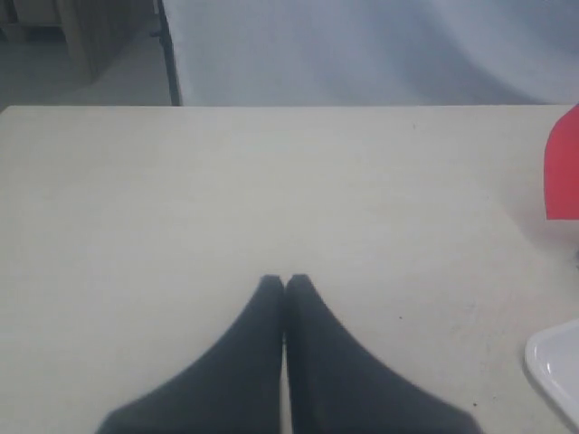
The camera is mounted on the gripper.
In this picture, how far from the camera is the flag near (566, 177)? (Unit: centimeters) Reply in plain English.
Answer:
The range from the camera to the flag near (566, 177) is 36.9 centimetres.
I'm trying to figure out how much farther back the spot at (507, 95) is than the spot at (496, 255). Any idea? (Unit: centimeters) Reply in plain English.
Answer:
How much farther the spot at (507, 95) is than the spot at (496, 255) from the camera: 50.2 centimetres.
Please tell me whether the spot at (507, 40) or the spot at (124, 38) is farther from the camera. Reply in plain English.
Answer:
Depth comparison of the spot at (507, 40) and the spot at (124, 38): the farther is the spot at (124, 38).
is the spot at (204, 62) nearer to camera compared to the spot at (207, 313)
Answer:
no
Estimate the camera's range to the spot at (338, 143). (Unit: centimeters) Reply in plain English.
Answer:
From where the picture was taken, the spot at (338, 143) is about 57.1 centimetres away.
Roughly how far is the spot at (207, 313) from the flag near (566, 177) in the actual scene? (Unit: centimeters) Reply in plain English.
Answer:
A straight line from the spot at (207, 313) to the flag near (566, 177) would be 31.0 centimetres long.
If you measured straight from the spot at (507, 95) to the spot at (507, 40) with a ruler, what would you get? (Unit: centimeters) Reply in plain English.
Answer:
Measured in 3D, the distance from the spot at (507, 95) to the spot at (507, 40) is 10.7 centimetres.
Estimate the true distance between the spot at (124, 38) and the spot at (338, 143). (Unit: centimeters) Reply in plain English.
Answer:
Between the spot at (124, 38) and the spot at (338, 143), the distance is 270.1 centimetres.
